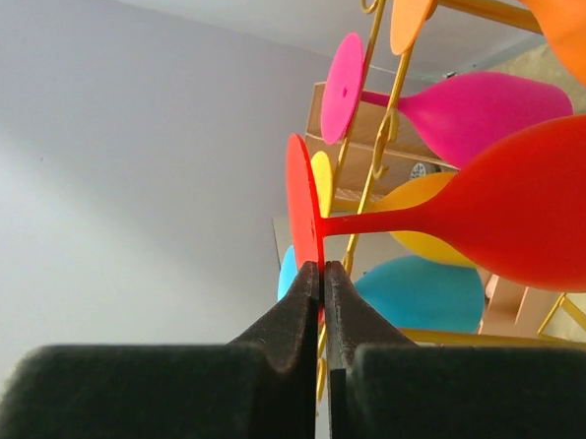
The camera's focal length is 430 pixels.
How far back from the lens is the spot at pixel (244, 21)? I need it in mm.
Depth: 743 mm.
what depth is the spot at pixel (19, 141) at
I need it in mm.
It's about 757 mm away.
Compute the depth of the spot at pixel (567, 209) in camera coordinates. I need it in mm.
148 mm, roughly.
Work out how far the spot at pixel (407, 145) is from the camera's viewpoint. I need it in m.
0.728 m or so.
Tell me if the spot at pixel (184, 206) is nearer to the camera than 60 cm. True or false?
False
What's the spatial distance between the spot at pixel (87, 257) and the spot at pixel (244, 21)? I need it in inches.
Just about 19.4 in.
